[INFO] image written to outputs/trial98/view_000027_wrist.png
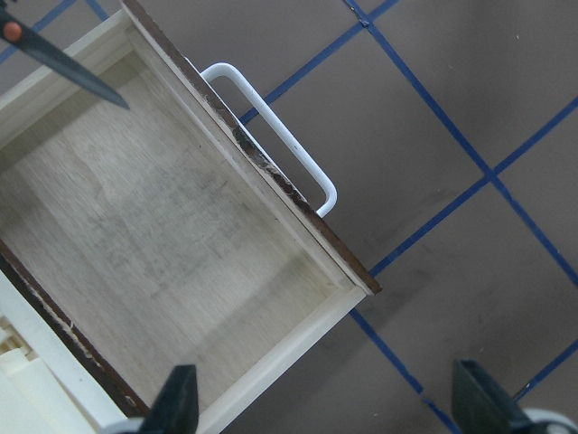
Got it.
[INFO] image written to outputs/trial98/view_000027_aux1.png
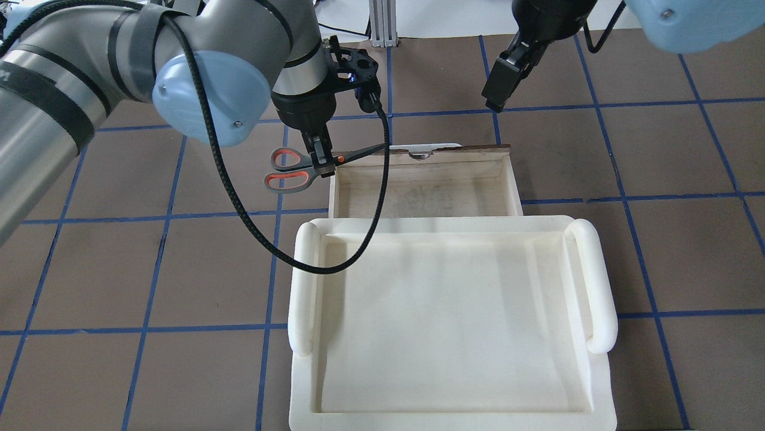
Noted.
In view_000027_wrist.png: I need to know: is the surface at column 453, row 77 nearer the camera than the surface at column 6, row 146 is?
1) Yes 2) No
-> 2)
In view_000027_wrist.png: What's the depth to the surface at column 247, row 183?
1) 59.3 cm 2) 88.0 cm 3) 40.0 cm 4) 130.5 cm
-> 3)
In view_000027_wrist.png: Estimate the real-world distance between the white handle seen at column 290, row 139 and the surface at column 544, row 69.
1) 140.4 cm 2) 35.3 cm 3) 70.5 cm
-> 2)
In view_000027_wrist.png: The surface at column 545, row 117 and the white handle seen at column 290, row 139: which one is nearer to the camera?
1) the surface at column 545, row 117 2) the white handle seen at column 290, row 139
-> 2)
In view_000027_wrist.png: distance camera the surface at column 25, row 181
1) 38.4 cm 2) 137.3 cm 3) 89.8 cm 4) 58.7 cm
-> 1)
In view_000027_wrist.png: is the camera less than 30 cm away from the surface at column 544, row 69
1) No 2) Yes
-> 1)
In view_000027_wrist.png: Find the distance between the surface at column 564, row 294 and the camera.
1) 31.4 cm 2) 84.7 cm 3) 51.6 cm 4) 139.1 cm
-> 3)
